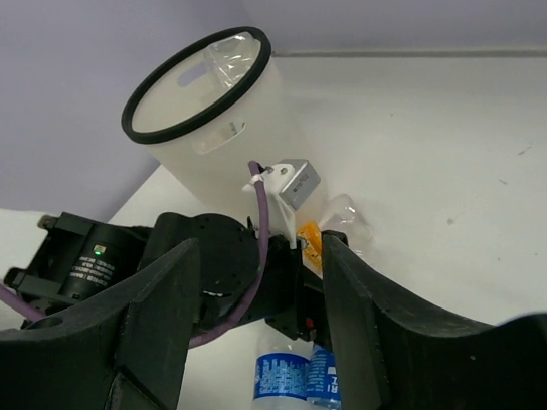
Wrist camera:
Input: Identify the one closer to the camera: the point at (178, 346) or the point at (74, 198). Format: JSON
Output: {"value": "point at (178, 346)"}
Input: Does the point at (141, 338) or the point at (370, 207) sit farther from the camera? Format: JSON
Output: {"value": "point at (370, 207)"}
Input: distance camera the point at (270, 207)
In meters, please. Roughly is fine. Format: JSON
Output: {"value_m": 0.33}
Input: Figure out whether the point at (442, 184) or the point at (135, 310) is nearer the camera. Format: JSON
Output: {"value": "point at (135, 310)"}
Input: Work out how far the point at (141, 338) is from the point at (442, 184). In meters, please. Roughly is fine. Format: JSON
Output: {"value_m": 0.49}
